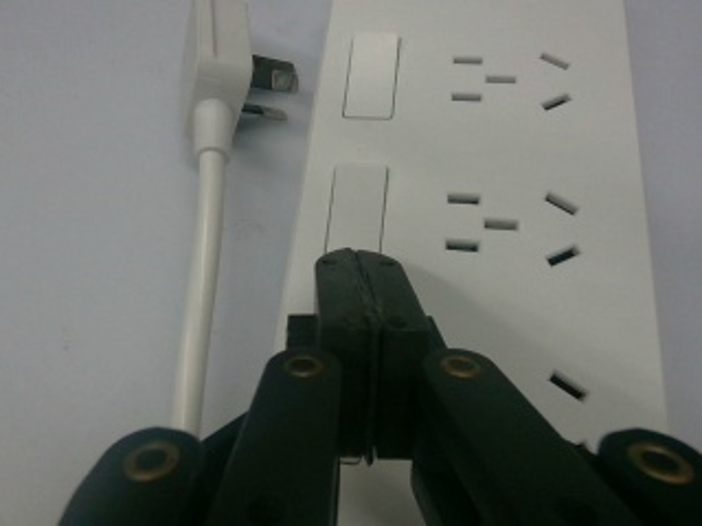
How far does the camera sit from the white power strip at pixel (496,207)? 12 centimetres.
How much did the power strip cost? The photo can't tell us what the power strip cost.
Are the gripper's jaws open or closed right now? Closed
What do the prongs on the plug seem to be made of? Metal
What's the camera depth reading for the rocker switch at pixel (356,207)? 12 centimetres.
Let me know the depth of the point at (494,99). 13 centimetres.
